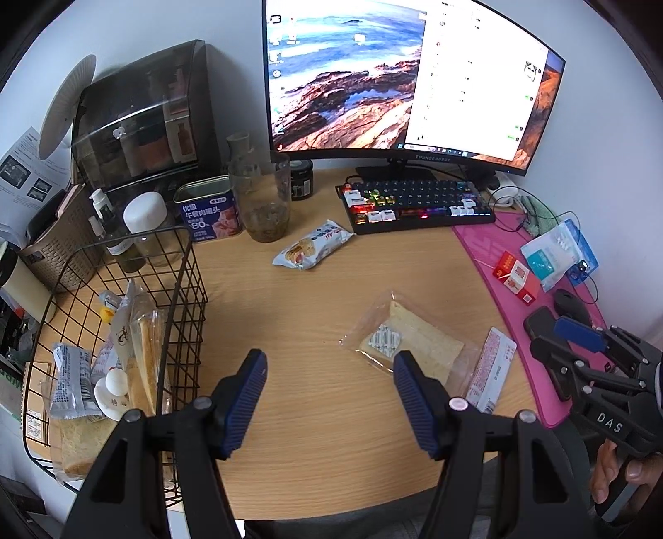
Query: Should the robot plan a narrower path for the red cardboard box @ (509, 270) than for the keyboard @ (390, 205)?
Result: yes
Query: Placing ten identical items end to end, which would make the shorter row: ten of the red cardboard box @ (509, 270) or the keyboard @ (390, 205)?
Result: the red cardboard box
